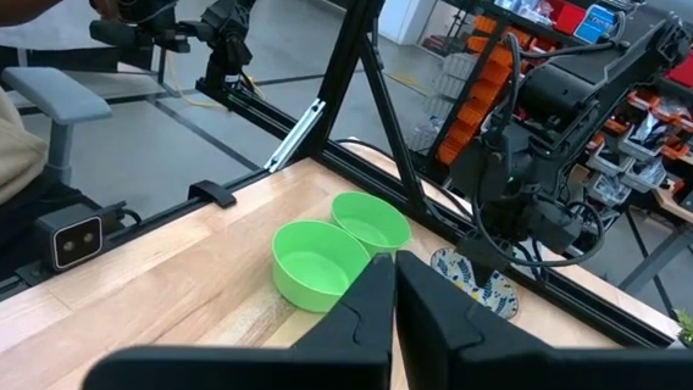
Input: What distance is point column 160, row 106 from the camera at? In inches, please. Roughly is fine.
Output: 100
Input: If I'm looking through this camera, how far away is point column 530, row 321? In inches, please. Roughly is fine.
Output: 22
Input: What is the distance between the camera and point column 633, row 143? In inches, please. Roughly is fine.
Output: 72
Input: How far is point column 72, row 352 from where the picture was taken? In inches, please. Roughly is fine.
Output: 12
Input: Now find how far point column 633, row 143 is from point column 530, row 321. In inches, please. Roughly is fine.
Output: 68
Input: How far away from the viewer does point column 72, row 344 sit? In inches, please. Roughly is fine.
Output: 13
Input: quick q: point column 88, row 360 under 8.8 in from the cam? Write 1 for yes and 0 for no.
Output: 0
Input: Camera-to-point column 372, row 177 range? In inches, please. Roughly is fine.
Output: 29
